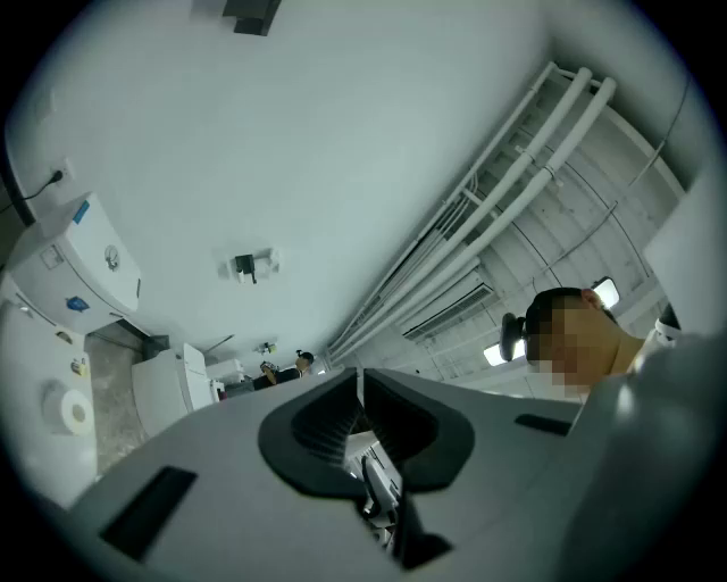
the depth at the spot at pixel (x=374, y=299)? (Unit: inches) 85.8
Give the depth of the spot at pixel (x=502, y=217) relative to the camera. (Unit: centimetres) 102.5
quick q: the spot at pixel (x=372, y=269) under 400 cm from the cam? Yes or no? Yes
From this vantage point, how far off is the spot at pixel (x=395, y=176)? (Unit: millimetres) 912
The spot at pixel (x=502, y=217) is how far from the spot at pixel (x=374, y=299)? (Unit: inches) 63.5
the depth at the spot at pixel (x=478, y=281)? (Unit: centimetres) 140.7
